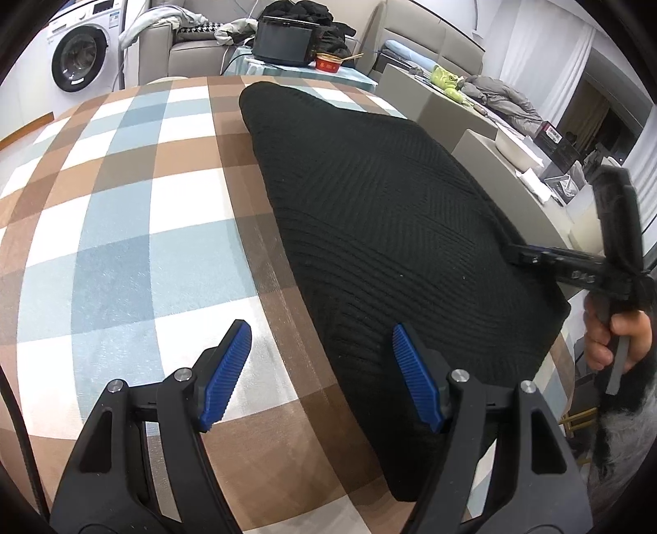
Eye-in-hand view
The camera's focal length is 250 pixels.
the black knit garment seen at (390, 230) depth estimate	18 centimetres
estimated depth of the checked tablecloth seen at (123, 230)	17 centimetres
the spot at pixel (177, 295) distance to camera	15 centimetres
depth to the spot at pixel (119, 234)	16 centimetres
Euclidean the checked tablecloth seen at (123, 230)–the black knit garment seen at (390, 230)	21 centimetres
